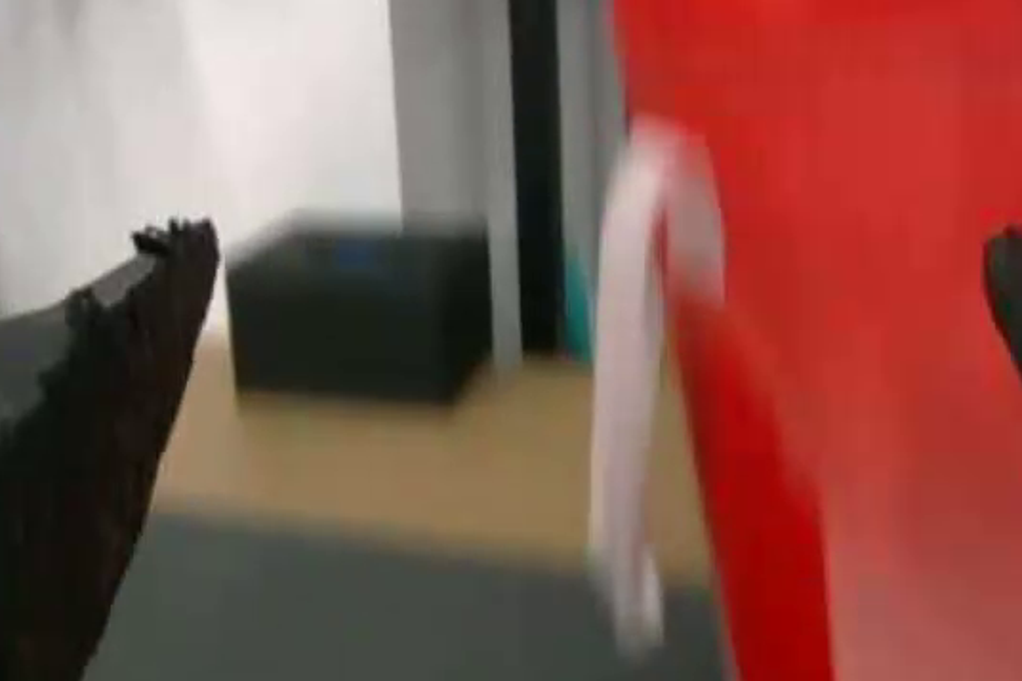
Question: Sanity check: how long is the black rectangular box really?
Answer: about 8.9 inches

